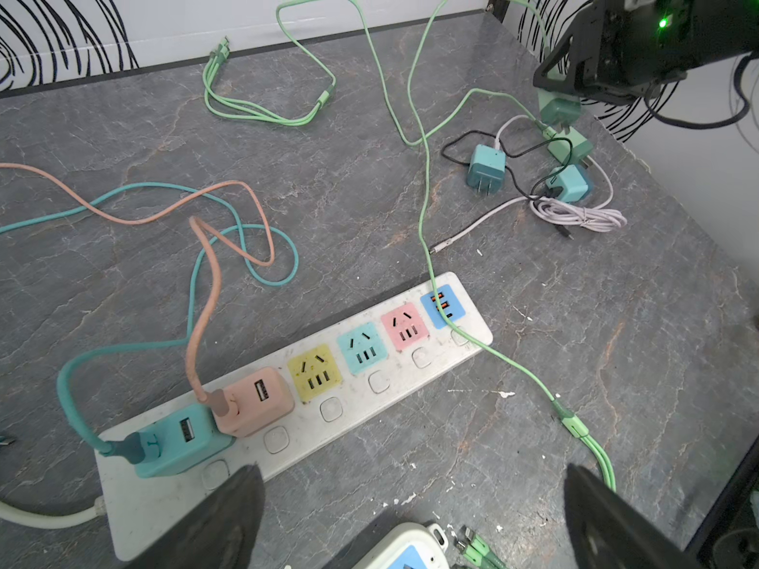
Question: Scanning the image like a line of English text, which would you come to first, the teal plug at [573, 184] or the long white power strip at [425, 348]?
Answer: the long white power strip

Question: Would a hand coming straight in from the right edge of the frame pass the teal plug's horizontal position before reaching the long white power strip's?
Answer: yes

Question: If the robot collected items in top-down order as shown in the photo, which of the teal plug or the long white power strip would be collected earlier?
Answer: the teal plug

